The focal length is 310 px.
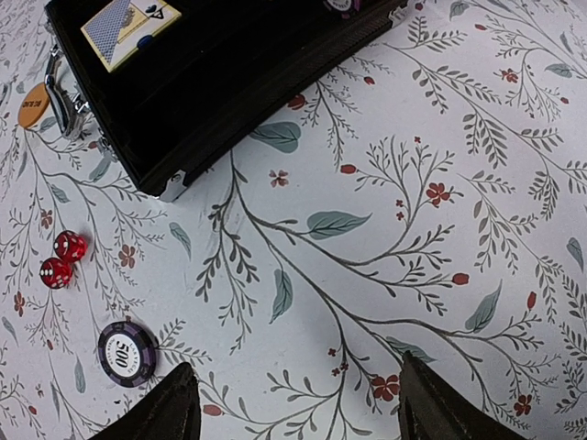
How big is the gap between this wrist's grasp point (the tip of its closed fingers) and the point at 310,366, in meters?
0.058

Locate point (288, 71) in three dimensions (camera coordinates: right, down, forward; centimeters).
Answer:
(-0.4, -7.7, 15.2)

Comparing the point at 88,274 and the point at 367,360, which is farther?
the point at 88,274

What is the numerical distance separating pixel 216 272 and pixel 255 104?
0.091 metres

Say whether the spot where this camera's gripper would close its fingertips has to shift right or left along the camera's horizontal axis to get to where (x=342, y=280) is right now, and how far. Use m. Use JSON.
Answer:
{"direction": "right", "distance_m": 0.022}

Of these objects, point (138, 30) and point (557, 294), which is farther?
point (138, 30)

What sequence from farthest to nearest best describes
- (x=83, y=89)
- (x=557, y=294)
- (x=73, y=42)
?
(x=73, y=42), (x=83, y=89), (x=557, y=294)

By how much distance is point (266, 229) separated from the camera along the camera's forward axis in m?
0.164

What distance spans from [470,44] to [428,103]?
0.234 ft

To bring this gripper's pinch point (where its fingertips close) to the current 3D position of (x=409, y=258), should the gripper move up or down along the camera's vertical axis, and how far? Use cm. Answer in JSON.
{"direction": "up", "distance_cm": 3.2}

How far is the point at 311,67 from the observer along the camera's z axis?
0.164 meters

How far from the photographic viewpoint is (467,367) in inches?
5.37

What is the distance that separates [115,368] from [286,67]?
19.4cm

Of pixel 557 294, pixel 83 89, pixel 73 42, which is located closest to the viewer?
pixel 557 294

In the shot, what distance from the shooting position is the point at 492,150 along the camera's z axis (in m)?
0.159

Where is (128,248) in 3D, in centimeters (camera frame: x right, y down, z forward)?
(-10.0, 1.8, 17.0)

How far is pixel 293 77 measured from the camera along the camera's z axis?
0.523ft

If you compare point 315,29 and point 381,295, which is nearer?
point 381,295

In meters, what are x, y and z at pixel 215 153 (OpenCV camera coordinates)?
(-0.044, -0.036, 0.167)

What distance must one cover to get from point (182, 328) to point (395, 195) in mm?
136

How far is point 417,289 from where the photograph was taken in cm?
14.9

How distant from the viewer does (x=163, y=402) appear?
0.220 ft

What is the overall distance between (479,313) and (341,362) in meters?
0.078

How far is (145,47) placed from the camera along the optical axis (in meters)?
0.174

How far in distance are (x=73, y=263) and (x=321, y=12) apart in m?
0.239

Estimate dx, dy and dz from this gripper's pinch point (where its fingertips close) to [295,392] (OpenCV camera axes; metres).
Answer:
(-0.001, 0.037, 0.051)

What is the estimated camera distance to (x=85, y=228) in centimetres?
17.7
